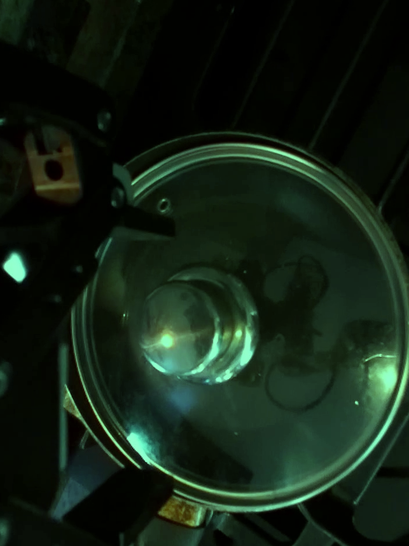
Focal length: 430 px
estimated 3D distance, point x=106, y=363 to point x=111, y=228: 0.139 meters
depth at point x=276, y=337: 0.213 meters
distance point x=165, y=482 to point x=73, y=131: 0.120 meters
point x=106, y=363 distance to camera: 0.234 meters
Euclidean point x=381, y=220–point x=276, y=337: 0.074 meters
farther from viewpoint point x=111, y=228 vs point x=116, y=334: Point x=116, y=334
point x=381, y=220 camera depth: 0.198 meters
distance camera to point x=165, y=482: 0.151 meters
